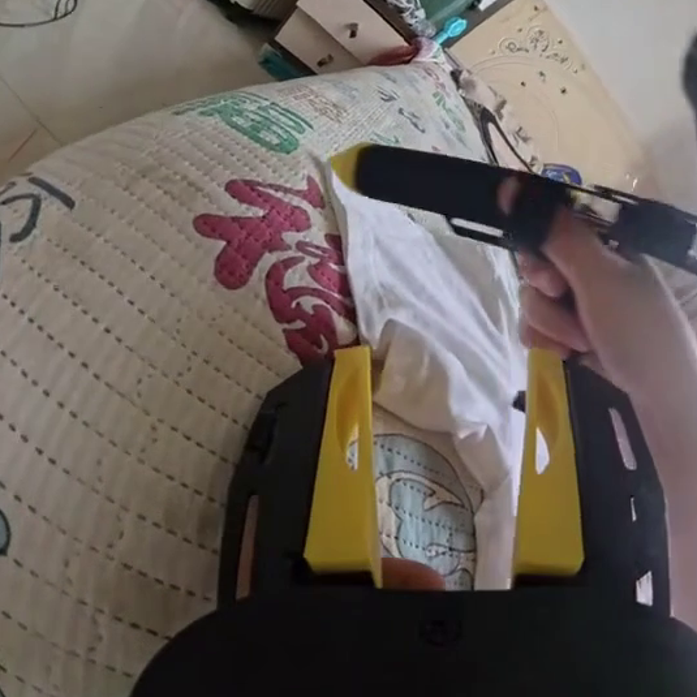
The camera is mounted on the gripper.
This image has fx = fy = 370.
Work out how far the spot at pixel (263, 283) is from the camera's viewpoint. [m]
0.237 m.

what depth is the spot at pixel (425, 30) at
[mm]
1532 mm.

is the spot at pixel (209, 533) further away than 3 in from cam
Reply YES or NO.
YES.

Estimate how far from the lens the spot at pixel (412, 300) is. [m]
0.350 m.

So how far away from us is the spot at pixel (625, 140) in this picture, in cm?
199.5 cm.

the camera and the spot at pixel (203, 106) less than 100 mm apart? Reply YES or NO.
NO.

